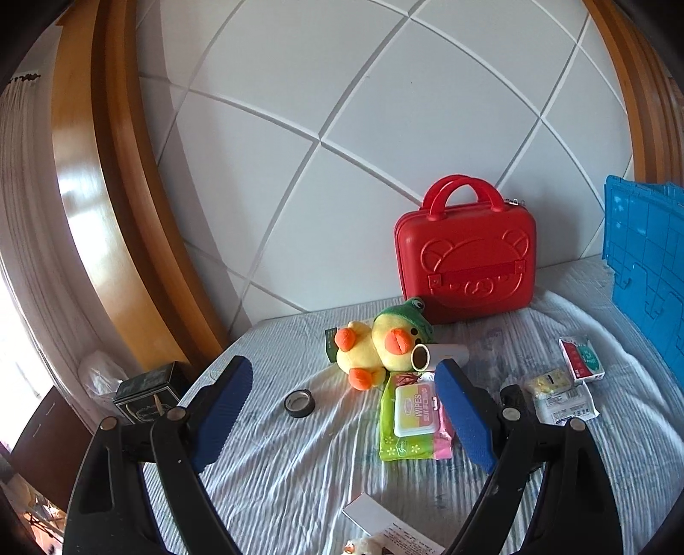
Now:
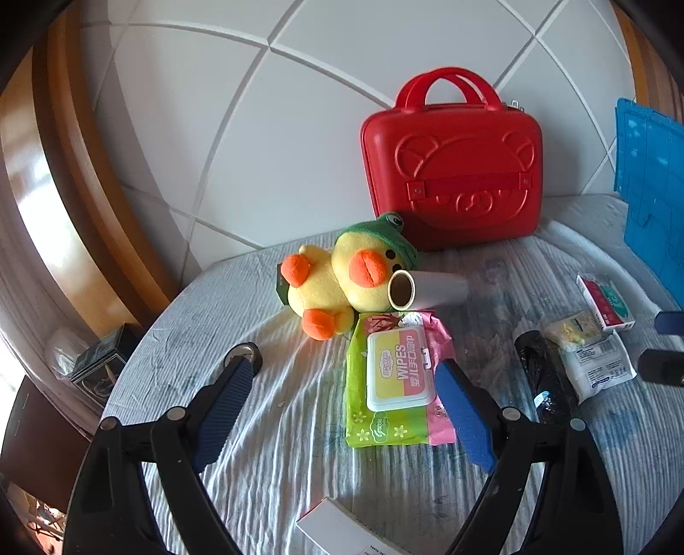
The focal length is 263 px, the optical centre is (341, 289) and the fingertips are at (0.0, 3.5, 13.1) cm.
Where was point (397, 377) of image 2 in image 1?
[415, 415]
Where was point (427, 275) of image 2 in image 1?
[439, 346]
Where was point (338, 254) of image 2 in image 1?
[377, 330]
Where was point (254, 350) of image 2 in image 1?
[309, 395]
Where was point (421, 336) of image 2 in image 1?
[432, 388]
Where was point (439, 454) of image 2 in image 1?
[441, 466]
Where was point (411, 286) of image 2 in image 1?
[427, 355]
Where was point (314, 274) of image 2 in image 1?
[358, 343]
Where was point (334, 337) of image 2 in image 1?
[370, 388]
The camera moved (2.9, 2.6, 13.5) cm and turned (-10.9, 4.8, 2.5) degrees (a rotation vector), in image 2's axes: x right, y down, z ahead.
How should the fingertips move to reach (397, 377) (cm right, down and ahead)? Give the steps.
Same point in image 1: (415, 415)
Lens distortion: too large to triangulate
Depth by eye ≈ 23.4 cm
Right of the camera ≈ 5.3 cm
Down from the camera ≈ 8.3 cm
Offset = (right, down, depth) - fingertips = (5.3, 8.3, 23.4) - (0.0, 3.5, 13.1) = (5.3, 4.8, 10.3) cm
Would closing now pinch that exact spot? no
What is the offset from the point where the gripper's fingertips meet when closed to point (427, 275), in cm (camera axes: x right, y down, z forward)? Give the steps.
Same point in image 1: (439, 346)
Lens distortion: too large to triangulate
Depth by eye ≈ 28.7 cm
Right of the camera ≈ 9.8 cm
Down from the camera ≈ -1.6 cm
Offset = (right, down, depth) - fingertips = (9.8, -1.6, 28.7) - (0.0, 3.5, 13.1) = (9.8, -5.1, 15.6) cm
Would closing now pinch that exact spot? no
